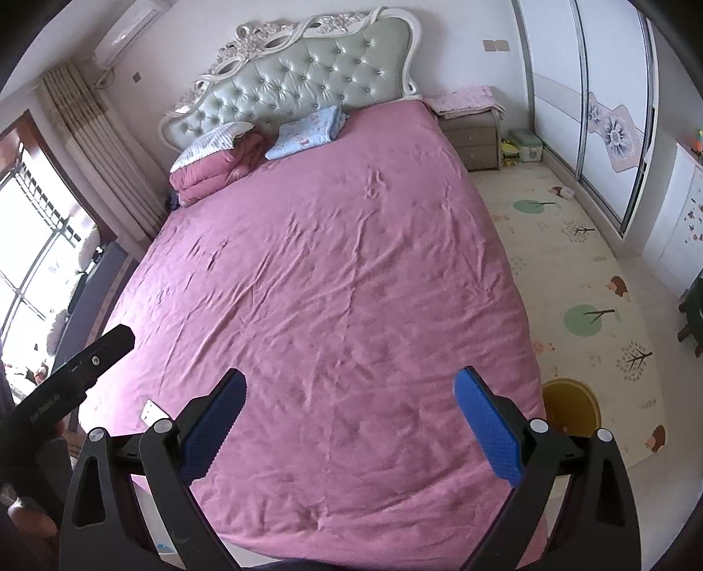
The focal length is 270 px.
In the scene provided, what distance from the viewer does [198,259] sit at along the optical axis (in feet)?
3.43

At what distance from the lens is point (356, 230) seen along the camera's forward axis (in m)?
0.77

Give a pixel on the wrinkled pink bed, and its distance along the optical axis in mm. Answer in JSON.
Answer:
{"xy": [334, 272], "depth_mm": 701}

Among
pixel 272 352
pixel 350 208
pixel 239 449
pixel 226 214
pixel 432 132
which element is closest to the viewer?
pixel 239 449

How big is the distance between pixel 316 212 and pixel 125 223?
6.323 feet

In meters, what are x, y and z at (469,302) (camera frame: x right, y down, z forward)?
(0.250, 0.016, 0.527)

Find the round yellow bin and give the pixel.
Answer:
[571,406]

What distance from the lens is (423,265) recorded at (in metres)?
0.62

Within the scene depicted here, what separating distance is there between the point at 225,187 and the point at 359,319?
143.9 cm

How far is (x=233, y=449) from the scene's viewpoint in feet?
1.61

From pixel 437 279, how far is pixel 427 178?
43.7 centimetres

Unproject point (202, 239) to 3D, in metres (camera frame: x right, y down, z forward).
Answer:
(-0.731, -0.275, 1.173)

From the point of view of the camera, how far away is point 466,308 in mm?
522

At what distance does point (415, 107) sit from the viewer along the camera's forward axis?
4.227 ft

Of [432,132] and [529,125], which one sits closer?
[432,132]

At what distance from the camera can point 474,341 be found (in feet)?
1.57

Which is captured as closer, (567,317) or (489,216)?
(489,216)

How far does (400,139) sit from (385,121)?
33.5 cm

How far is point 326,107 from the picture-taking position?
1521 millimetres
